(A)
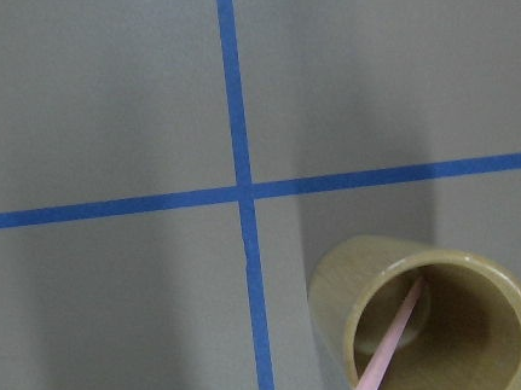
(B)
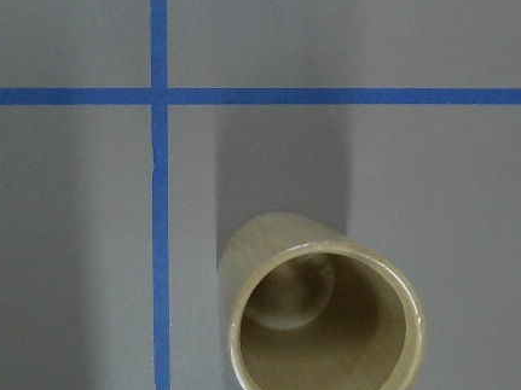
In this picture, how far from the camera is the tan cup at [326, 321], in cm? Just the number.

33.5

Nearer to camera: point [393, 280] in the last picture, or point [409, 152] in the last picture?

point [393, 280] in the last picture

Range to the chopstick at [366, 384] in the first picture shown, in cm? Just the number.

22.0

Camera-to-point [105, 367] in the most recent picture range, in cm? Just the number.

34.1

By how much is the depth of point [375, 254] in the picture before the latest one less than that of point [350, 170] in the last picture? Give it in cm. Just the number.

8.7

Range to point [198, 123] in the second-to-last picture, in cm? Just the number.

35.3

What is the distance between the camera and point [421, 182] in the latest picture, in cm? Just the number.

35.8

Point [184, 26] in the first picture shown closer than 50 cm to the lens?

Yes

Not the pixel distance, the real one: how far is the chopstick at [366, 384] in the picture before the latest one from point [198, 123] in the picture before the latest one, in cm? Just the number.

19.6

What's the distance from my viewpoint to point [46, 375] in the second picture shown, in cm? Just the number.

33.7

